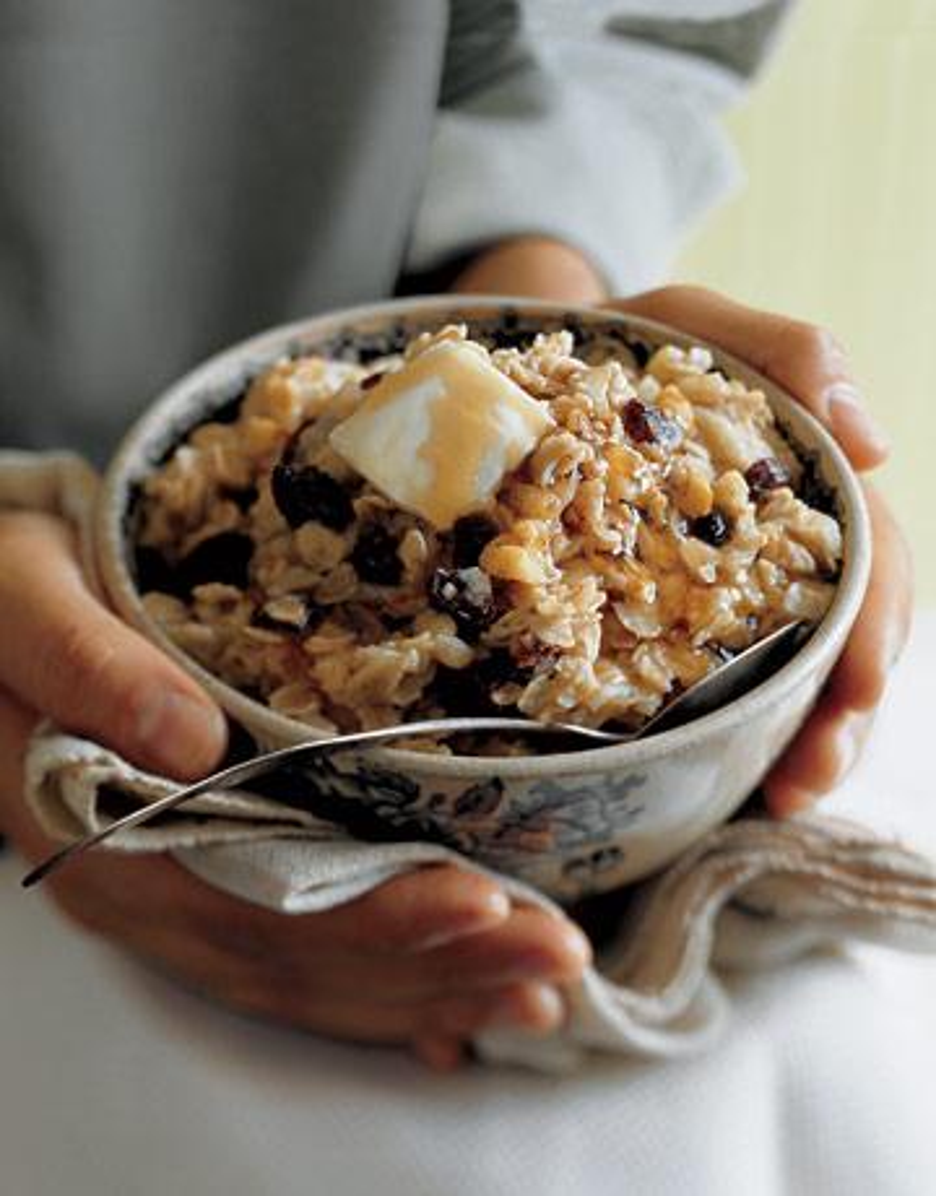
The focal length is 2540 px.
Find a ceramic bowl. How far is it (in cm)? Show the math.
Pixel: (513, 791)
Edges: (159, 401), (737, 807)
Apparent size = sqrt((737 - 159)^2 + (807 - 401)^2) = 706 px
Physical size: about 13.8 cm
Depth = focal length * physical size / apparent size = 2540 * 13.8 / 706 = 49.6 cm
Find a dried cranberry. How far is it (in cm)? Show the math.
Pixel: (310, 497)
Edges: (271, 479), (352, 518)
Apparent size = sqrt((352 - 271)^2 + (518 - 479)^2) = 90 px
Physical size: about 1.8 cm
Depth = focal length * physical size / apparent size = 2540 * 1.8 / 90 = 50.8 cm
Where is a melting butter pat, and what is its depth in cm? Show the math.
Pixel: (443, 432)
Edges: (349, 461), (544, 404)
Apparent size = sqrt((544 - 349)^2 + (461 - 404)^2) = 203 px
Physical size: about 3.9 cm
Depth = focal length * physical size / apparent size = 2540 * 3.9 / 203 = 48.8 cm
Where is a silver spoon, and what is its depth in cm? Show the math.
Pixel: (318, 747)
Edges: (29, 880), (794, 646)
Apparent size = sqrt((794 - 29)^2 + (880 - 646)^2) = 800 px
Physical size: about 15.5 cm
Depth = focal length * physical size / apparent size = 2540 * 15.5 / 800 = 49.2 cm
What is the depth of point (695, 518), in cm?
50.5
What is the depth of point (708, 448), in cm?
52.0
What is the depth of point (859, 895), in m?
0.541
